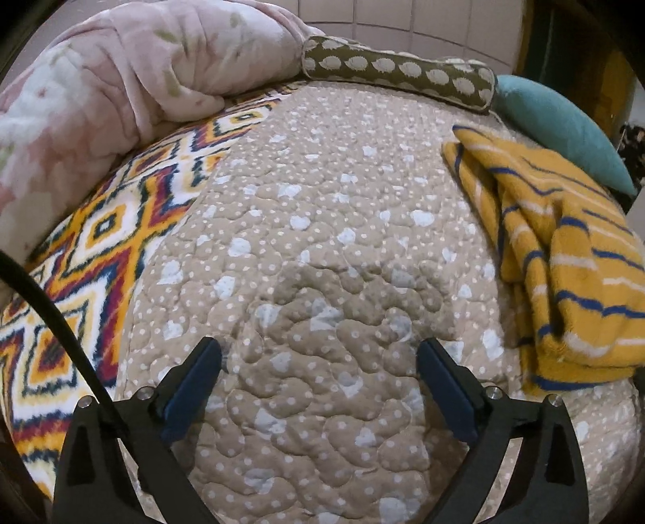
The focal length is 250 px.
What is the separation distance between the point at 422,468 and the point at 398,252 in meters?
0.114

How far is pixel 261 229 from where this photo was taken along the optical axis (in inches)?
5.75

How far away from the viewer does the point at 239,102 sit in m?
0.350

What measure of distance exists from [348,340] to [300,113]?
11.51 inches

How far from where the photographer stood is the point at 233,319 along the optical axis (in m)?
0.113

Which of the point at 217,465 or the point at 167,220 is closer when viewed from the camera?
the point at 217,465

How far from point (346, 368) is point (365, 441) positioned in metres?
0.033

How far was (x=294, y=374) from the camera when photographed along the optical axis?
9.8 centimetres

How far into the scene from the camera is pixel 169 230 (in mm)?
155

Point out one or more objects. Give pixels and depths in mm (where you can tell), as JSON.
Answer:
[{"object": "brown spotted bolster", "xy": [399, 77], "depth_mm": 349}, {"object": "pink floral blanket", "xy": [101, 89]}, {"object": "teal pillow", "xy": [564, 125]}, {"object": "patterned orange blanket", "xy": [93, 258]}, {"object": "beige dotted quilt", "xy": [323, 250], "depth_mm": 138}]

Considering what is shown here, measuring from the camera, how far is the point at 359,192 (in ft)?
0.562

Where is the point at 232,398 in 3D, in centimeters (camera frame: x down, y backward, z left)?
(5.4, -9.0, 3.7)

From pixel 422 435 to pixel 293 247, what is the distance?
11.5cm

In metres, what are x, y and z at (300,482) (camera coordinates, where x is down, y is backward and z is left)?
(0.081, -0.069, 0.008)

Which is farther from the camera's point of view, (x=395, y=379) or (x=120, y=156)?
(x=120, y=156)

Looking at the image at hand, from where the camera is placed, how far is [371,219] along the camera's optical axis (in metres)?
0.155

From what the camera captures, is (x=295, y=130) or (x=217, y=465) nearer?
(x=217, y=465)

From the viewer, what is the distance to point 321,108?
29.0 cm
